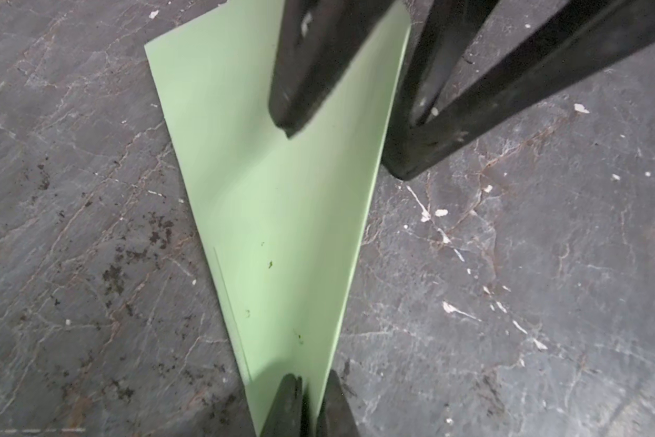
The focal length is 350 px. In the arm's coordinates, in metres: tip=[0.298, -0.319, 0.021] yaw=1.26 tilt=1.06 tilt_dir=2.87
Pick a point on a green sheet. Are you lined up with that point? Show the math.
Green sheet: at (279, 196)
Where the gripper would land if lowered straight down: (306, 402)
Gap right in the picture ≈ -0.010 m
Gap up in the picture ≈ 0.064 m
Picture right, in the arm's axes = (cos(yaw), sin(yaw)) = (cos(1.26), sin(1.26)) = (0.306, 0.952)
Picture up, in the arm's axes = (-sin(yaw), cos(yaw)) = (-0.952, 0.306)
Move = gap right × picture right + gap up × picture up = -0.010 × (0.306, 0.952) + 0.064 × (-0.952, 0.306) = (-0.064, 0.010) m
New position = tip + move = (0.298, -0.319) + (-0.064, 0.010) = (0.234, -0.309) m
Distance to move = √((-0.064)² + 0.010²) = 0.065 m
Lined up (within 0.02 m)? 0.065 ≥ 0.02, so no
